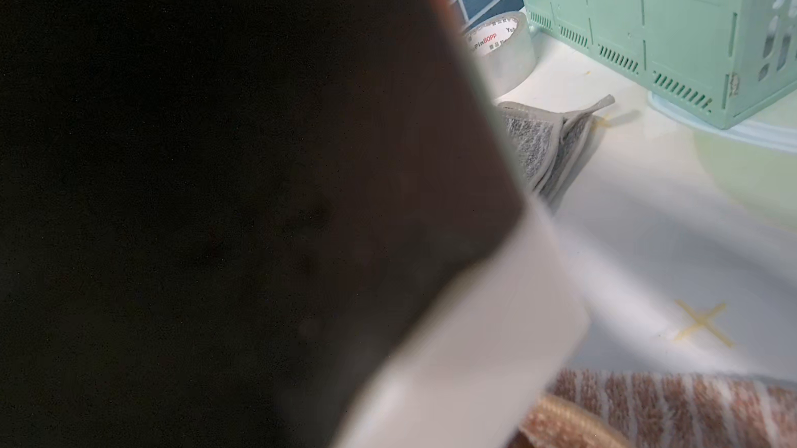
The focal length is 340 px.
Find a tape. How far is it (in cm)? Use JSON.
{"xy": [499, 40], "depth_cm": 38.4}
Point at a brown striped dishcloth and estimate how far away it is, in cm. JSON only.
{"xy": [734, 445], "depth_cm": 14.5}
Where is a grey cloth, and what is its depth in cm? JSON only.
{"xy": [547, 136], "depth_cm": 28.9}
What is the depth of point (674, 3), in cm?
22.9
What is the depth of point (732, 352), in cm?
16.9
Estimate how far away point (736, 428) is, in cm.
14.9
